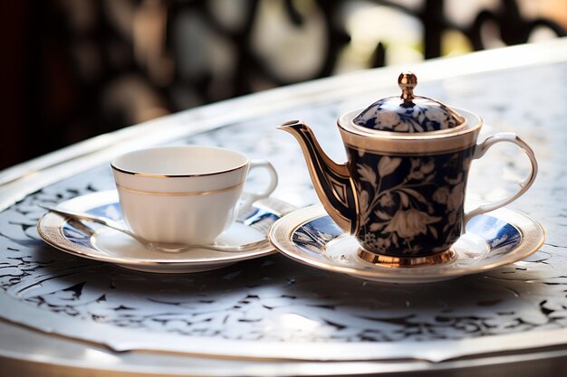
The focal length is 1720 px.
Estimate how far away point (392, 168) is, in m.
1.049
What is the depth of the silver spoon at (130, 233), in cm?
110.6
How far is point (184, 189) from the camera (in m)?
1.089
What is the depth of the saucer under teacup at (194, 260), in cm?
111.7
